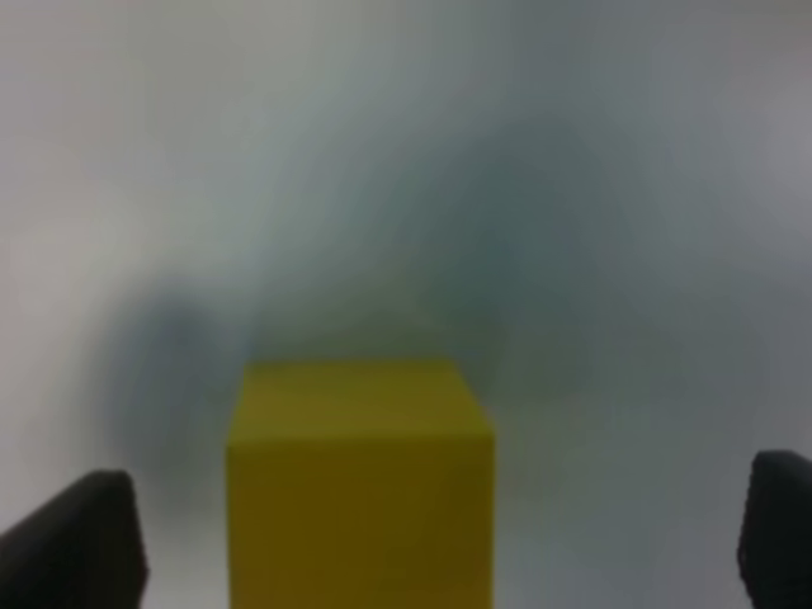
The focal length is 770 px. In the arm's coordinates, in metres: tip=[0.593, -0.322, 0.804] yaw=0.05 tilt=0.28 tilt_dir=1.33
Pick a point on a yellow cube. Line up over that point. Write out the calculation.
Yellow cube: at (360, 482)
Spot straight below the gripper: (424, 498)
Gap right in the picture ~ -0.011 m
Gap up in the picture ~ 0.007 m
Picture right, in the arm's axes = (cos(yaw), sin(yaw)) = (cos(0.05), sin(0.05)) = (0.999, 0.050)
Picture up, in the arm's axes = (-sin(yaw), cos(yaw)) = (-0.050, 0.999)
Move = gap right * picture right + gap up * picture up = -0.011 * (0.999, 0.050) + 0.007 * (-0.050, 0.999) = (-0.011, 0.006) m
Target = tip + move = (0.593, -0.322) + (-0.011, 0.006) = (0.582, -0.316) m
Length of the move = sqrt((-0.011)**2 + 0.006**2) = 0.013 m
Lined up already (within 0.02 m)? 0.013 < 0.02, so yes
